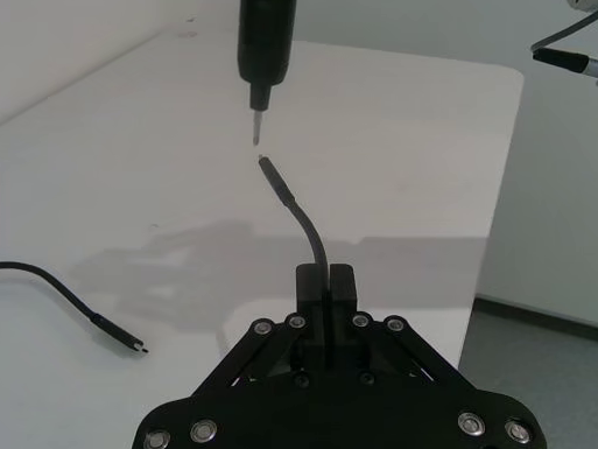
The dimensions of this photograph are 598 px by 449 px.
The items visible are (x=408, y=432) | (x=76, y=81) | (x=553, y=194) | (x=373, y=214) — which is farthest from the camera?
(x=553, y=194)

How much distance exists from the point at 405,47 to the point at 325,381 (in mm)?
773

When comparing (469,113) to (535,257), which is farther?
(535,257)

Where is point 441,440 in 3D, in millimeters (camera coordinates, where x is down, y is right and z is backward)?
(47, 31, -98)

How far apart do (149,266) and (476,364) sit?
3.024ft

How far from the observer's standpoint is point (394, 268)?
0.322m

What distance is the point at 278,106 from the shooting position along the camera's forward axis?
1.744ft

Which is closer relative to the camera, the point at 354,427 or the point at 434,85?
the point at 354,427

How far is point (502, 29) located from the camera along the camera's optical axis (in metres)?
0.721

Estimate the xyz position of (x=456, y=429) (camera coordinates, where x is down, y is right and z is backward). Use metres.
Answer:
(0.045, 0.035, -0.100)

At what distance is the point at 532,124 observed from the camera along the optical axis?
32.33 inches

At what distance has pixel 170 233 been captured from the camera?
36.2cm

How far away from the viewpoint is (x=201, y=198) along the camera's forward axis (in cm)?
39.7

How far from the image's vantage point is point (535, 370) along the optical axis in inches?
40.47

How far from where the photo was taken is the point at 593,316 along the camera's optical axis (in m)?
1.015

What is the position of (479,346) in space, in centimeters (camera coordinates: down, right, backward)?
(29.2, 43.1, -107.8)

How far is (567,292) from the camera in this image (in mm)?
1001

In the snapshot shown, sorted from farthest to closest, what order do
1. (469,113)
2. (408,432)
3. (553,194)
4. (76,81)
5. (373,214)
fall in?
(553,194) > (76,81) > (469,113) > (373,214) > (408,432)

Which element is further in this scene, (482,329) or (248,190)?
(482,329)

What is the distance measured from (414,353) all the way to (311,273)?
0.048 metres

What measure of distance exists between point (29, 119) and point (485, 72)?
56.1 cm

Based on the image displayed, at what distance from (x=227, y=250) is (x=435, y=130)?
263mm

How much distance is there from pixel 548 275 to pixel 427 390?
40.43 inches
